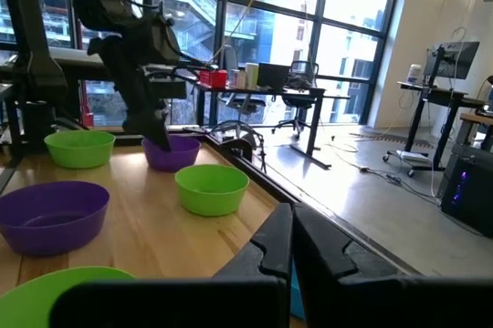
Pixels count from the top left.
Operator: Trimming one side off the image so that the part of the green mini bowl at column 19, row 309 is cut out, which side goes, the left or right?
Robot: left
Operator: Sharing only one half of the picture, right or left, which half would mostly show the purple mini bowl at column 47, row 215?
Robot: left
